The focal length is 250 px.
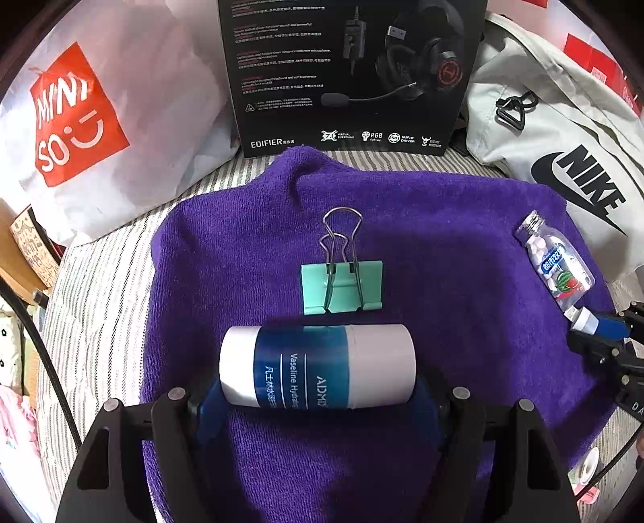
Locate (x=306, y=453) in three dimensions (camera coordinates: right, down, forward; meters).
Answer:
(-0.006, 0.083, 0.096)

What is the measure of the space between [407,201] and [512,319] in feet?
0.355

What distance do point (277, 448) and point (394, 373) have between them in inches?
2.66

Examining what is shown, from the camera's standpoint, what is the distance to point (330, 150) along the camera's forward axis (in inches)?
8.33

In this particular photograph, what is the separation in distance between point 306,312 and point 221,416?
0.219ft

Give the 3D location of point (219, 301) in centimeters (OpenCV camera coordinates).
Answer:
(-5.5, 1.3, 12.9)

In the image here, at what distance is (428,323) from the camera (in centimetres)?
12.6

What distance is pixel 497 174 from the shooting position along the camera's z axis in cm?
21.3

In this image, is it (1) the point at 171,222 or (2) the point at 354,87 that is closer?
(1) the point at 171,222

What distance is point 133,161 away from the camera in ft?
0.384

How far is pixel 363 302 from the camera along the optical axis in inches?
5.00

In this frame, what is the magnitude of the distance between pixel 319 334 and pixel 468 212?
0.149 m

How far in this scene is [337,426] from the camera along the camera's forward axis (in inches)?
4.03

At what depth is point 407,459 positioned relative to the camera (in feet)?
0.301

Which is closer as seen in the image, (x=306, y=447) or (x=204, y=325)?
(x=306, y=447)

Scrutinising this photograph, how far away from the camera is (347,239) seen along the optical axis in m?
0.151

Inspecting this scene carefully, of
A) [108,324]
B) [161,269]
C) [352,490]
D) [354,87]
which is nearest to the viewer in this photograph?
[352,490]
